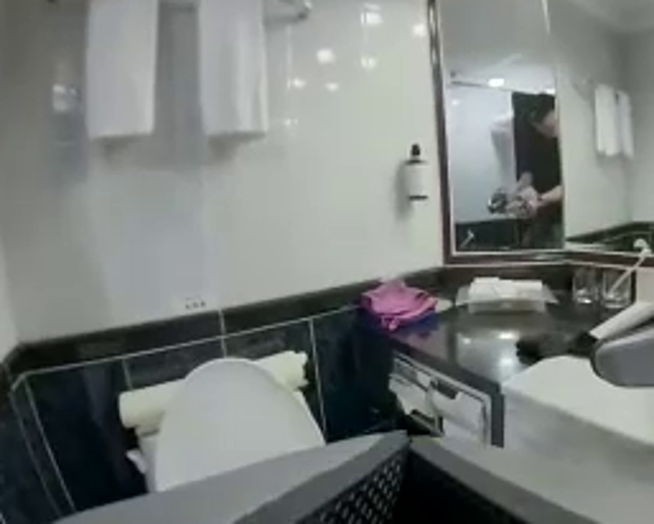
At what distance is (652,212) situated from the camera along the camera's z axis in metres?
1.679

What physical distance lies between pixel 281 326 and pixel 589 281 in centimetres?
85.1

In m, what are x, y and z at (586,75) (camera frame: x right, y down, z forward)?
(1.222, -0.915, 1.467)

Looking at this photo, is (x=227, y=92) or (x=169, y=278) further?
(x=169, y=278)

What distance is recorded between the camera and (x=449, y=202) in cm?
114.9

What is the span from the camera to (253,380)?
77.2 cm

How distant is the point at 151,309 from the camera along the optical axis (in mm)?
859

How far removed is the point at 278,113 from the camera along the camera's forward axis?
0.925m

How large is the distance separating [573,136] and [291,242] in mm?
1369

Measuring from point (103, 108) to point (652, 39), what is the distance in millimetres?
2632

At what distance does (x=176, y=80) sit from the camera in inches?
32.25

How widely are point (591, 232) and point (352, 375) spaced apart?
1363 mm

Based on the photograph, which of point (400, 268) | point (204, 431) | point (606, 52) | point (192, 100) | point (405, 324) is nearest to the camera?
point (204, 431)

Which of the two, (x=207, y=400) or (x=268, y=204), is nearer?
(x=207, y=400)

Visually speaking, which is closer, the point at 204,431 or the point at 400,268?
the point at 204,431

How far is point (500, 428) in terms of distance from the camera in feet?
2.048

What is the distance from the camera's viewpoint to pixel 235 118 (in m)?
0.787

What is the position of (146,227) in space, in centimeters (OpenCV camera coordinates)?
(-39.9, -7.2, 83.7)

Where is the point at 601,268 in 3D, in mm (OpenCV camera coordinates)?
(743, 25, 883)

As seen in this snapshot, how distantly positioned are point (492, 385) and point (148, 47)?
0.932 metres

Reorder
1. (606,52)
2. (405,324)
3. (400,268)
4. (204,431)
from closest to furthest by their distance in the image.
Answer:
(204,431) → (405,324) → (400,268) → (606,52)

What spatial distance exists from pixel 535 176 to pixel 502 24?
517mm

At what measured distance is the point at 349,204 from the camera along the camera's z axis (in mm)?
1031
